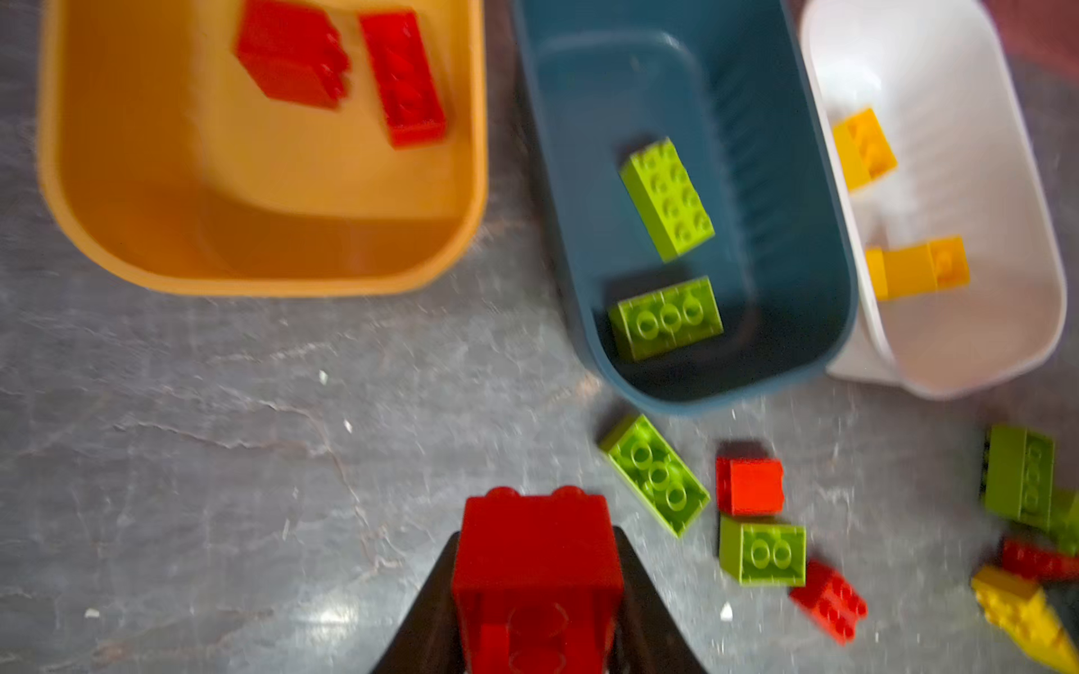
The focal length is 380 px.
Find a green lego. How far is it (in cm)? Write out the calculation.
Location: (653, 174)
Opposite edges: (641, 149), (691, 249)
Span in pixels = √((691 − 641)² + (249 − 149)²) = 112 px
Actual span ≈ 6.6 cm
Distance from the camera = focal length × actual span / span in pixels = 380 × 6.6 / 112 = 22.4 cm
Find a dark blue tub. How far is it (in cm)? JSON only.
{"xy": [638, 71], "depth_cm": 26.6}
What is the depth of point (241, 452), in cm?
20.2
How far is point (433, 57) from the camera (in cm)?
23.7
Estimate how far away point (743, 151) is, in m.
0.258
